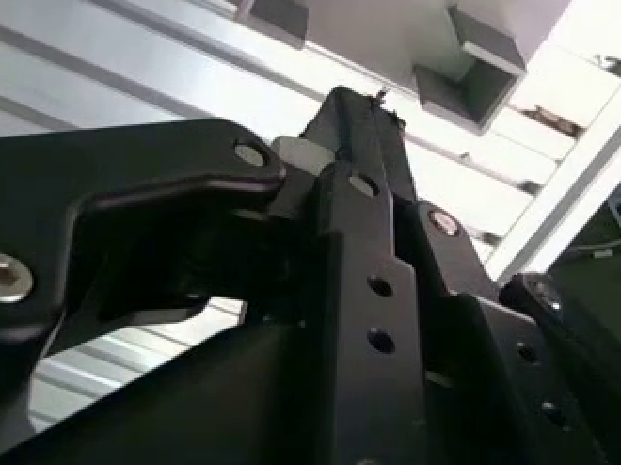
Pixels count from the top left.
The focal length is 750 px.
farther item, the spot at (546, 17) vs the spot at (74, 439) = The spot at (546, 17).
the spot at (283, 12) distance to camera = 330mm.
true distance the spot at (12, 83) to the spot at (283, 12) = 155mm.
